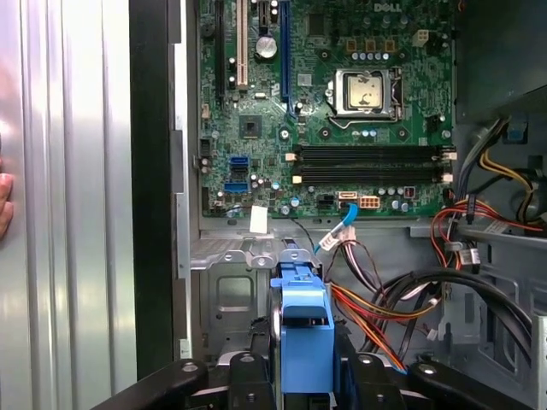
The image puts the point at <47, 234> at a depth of 33.9 cm.
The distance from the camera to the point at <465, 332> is 29.1 cm.
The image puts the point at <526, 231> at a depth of 30.3 cm.
